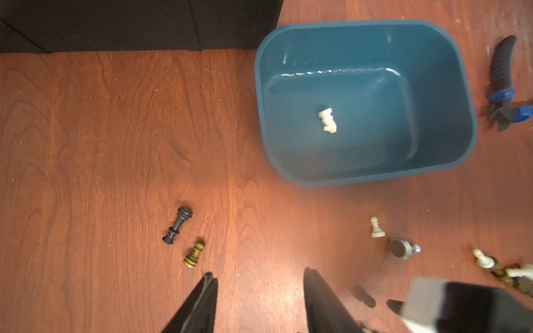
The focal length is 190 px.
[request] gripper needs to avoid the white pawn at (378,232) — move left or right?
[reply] Left
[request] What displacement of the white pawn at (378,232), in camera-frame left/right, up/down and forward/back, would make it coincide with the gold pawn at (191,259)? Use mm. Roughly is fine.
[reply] Left: 240 mm, then down: 17 mm, then back: 36 mm
